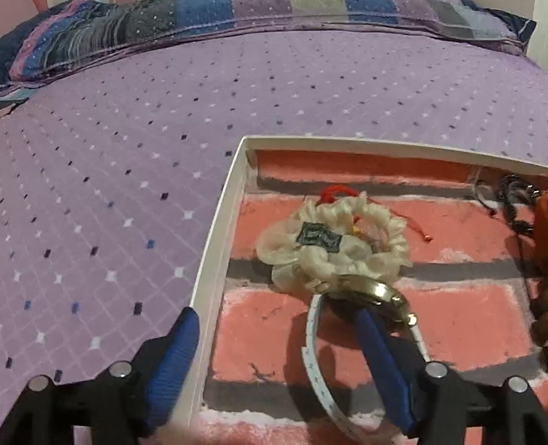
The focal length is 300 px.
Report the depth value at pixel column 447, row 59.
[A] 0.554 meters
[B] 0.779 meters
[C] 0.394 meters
A
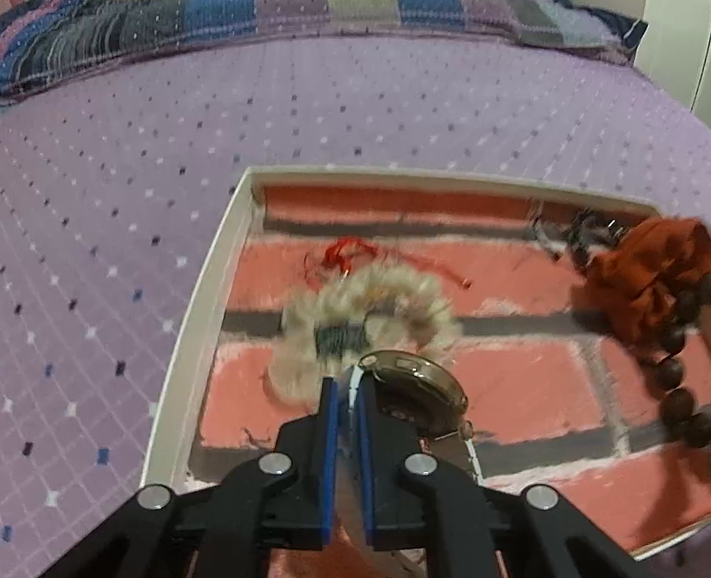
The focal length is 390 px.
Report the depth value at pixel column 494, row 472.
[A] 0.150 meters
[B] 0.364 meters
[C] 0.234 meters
A
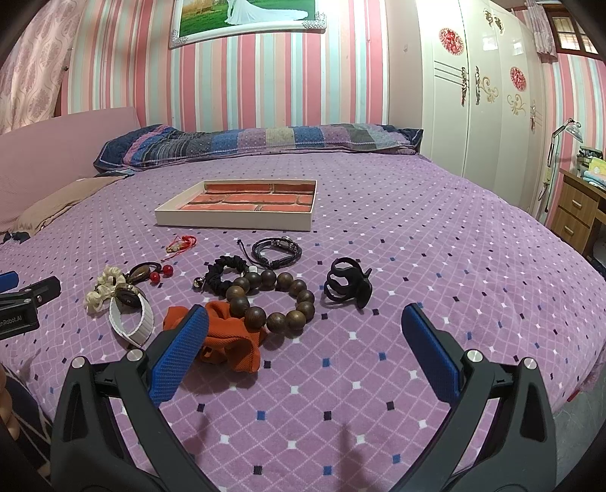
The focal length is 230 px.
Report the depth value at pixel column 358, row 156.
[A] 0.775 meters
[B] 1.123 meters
B
